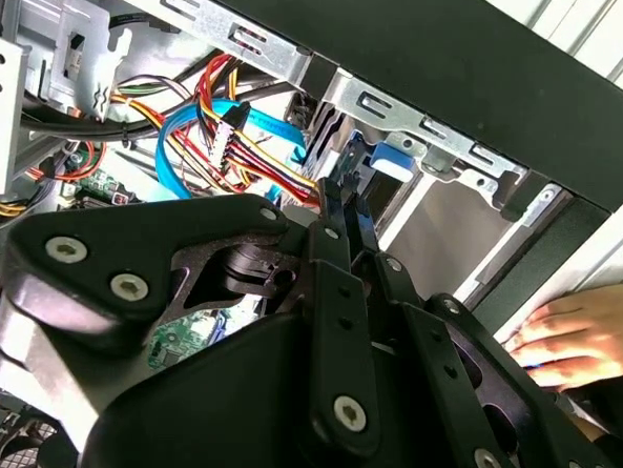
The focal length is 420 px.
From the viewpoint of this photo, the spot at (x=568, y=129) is 14.5cm away.
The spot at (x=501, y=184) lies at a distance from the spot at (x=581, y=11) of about 20.7cm.
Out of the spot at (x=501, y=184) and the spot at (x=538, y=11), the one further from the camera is the spot at (x=538, y=11).
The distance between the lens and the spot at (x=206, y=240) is 9.3cm.
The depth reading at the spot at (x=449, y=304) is 12.4cm.
